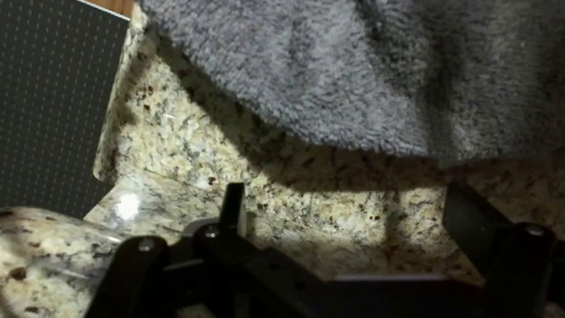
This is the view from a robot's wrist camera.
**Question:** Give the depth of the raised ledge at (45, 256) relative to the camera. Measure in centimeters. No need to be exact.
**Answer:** 13

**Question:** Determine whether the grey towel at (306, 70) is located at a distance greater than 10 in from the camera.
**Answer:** No

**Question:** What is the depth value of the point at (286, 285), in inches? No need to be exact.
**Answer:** 3

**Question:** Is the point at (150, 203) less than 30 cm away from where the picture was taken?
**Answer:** Yes

